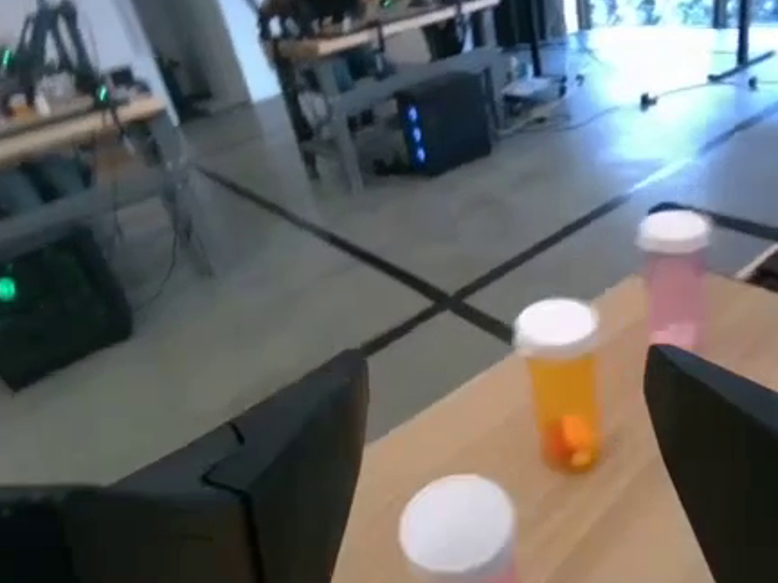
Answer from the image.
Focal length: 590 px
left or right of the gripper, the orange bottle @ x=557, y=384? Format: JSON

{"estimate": "right"}

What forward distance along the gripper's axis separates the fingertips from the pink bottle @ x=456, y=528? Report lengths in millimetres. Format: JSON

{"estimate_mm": 5}

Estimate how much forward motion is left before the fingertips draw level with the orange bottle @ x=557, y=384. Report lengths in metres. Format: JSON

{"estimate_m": 0.073}

